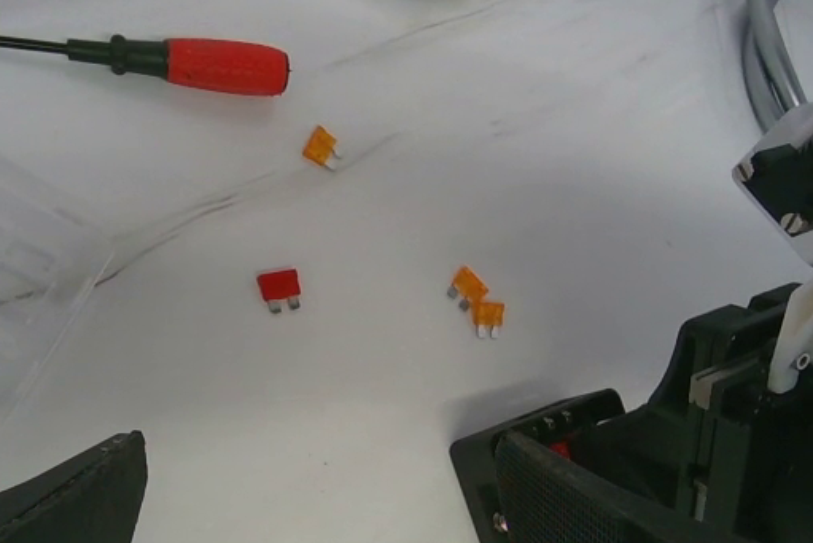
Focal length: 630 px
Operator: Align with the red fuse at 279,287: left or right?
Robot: left
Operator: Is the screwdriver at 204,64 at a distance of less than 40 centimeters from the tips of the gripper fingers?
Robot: yes
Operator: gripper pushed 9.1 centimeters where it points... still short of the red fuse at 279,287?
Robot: yes
